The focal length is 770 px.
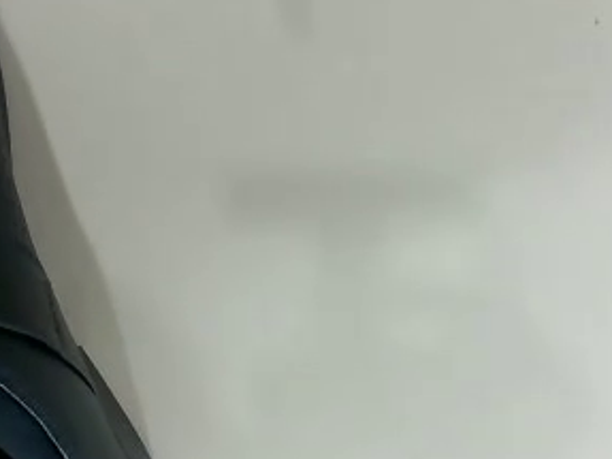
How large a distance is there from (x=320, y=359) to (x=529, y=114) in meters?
0.107

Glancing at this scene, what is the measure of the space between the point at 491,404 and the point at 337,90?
0.125 metres

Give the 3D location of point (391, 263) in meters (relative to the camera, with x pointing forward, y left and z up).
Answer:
(0.253, -0.028, -0.011)

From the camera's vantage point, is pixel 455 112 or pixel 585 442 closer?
pixel 455 112

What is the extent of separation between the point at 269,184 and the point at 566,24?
0.365 ft

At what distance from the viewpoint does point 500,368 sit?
268 mm

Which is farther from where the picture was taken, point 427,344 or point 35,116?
point 427,344

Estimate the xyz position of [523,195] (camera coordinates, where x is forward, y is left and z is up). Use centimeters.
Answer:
(25.3, -7.3, 1.2)

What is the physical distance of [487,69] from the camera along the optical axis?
0.792ft

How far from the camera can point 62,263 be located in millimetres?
238

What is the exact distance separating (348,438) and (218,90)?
128 millimetres

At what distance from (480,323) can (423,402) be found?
35 millimetres

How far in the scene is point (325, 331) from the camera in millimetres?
255

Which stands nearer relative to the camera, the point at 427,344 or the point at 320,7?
the point at 320,7

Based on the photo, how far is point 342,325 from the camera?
256 mm

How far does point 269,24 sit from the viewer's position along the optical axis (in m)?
0.230

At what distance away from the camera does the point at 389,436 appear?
0.879 ft

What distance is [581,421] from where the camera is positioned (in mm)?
278

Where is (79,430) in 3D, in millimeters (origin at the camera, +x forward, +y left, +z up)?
(176, 54, -48)

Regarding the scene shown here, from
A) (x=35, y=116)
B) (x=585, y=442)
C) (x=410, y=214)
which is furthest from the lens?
(x=585, y=442)

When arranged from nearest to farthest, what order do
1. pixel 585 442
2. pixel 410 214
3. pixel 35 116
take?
pixel 35 116 < pixel 410 214 < pixel 585 442

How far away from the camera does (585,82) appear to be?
0.247 m

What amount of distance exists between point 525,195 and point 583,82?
0.142 feet
